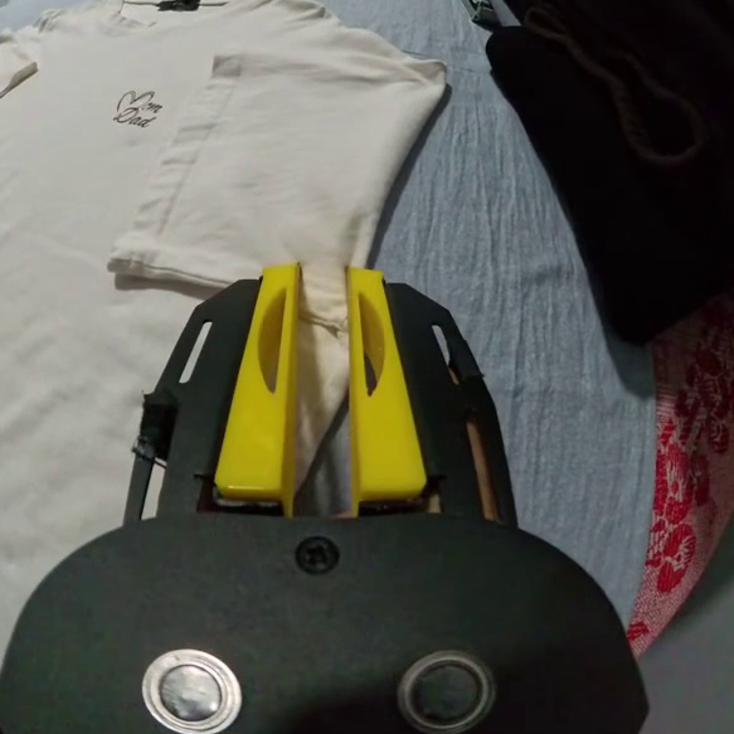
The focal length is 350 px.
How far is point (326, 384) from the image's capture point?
0.562 feet

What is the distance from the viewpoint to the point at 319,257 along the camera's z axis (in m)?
0.18

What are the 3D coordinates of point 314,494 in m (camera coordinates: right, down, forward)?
(-0.024, 0.061, 0.164)

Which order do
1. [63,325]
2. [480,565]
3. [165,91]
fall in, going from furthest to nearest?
[165,91]
[63,325]
[480,565]

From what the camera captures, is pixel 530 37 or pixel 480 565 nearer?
pixel 480 565

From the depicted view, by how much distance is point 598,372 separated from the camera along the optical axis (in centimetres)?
19.9

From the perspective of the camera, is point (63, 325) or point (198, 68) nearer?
point (63, 325)

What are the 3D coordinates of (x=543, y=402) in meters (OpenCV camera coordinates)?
(0.100, 0.023, 0.190)

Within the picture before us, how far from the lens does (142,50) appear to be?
0.19 metres

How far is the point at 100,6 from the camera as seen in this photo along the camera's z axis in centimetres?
19.6

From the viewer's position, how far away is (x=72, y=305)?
0.507 ft

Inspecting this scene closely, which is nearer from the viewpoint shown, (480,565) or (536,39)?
(480,565)

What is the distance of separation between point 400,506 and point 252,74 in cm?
29.9

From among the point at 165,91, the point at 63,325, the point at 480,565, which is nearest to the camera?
the point at 480,565

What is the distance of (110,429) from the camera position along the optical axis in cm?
15.0

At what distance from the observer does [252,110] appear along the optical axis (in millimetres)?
193

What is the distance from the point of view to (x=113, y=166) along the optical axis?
0.17 m

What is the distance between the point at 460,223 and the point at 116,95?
11.70 inches

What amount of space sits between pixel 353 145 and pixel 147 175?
139 millimetres

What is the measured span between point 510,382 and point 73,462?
0.24 meters

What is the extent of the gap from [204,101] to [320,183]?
12.6 centimetres

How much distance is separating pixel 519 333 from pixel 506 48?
0.24 m

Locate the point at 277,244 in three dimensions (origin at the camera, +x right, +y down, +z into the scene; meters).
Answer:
(-0.047, -0.064, 0.174)
